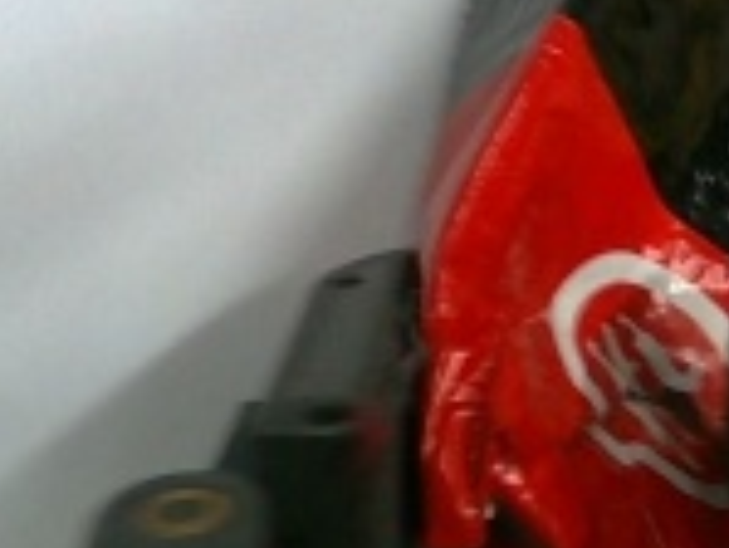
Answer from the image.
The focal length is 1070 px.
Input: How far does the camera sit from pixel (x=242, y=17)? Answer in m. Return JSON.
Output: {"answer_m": 0.130}
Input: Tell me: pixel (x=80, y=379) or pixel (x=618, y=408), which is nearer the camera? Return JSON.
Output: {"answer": "pixel (x=618, y=408)"}
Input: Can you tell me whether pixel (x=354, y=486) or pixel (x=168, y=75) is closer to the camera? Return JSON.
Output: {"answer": "pixel (x=354, y=486)"}
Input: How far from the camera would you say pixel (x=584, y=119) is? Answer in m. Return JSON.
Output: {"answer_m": 0.098}
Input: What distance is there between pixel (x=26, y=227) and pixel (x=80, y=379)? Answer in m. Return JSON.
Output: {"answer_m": 0.018}
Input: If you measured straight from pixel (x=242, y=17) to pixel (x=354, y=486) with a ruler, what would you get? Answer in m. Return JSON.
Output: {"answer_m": 0.077}
